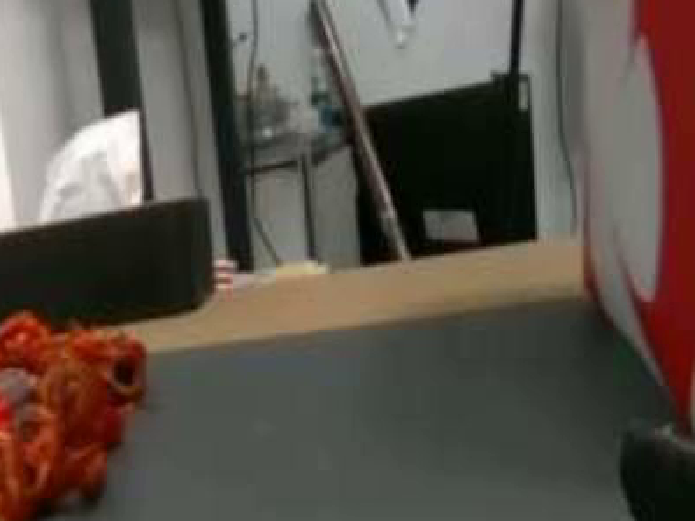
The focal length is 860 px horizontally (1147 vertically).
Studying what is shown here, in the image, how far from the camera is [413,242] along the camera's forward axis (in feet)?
9.712

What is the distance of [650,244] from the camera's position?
1.145ft

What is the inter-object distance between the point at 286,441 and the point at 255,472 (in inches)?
1.45

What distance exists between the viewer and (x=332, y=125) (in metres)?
2.727

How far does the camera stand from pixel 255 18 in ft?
8.999

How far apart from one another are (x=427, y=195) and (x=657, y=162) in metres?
2.594

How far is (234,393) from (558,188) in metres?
2.385

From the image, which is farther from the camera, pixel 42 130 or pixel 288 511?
pixel 42 130

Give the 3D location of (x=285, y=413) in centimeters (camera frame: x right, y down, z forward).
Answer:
(-3.3, 6.0, 45.0)

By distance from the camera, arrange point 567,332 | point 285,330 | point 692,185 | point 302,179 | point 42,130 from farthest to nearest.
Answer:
point 302,179
point 42,130
point 285,330
point 567,332
point 692,185

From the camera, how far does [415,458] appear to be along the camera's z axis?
35.9 cm

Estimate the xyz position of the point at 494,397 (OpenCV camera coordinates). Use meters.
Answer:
(0.067, 0.049, 0.417)

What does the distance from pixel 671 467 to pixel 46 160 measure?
37.62 inches

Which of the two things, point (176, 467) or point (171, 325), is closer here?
point (176, 467)

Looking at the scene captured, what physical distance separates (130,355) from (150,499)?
0.553ft

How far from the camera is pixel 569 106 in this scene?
271.9cm

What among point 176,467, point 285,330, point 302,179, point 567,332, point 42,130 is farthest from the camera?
point 302,179

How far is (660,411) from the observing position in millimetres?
368

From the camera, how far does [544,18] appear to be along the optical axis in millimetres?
2706

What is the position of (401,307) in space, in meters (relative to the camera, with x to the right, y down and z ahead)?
(0.037, 0.027, 0.653)

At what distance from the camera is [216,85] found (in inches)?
56.63

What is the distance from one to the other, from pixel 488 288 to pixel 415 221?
2.308 m

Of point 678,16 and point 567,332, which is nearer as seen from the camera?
point 678,16
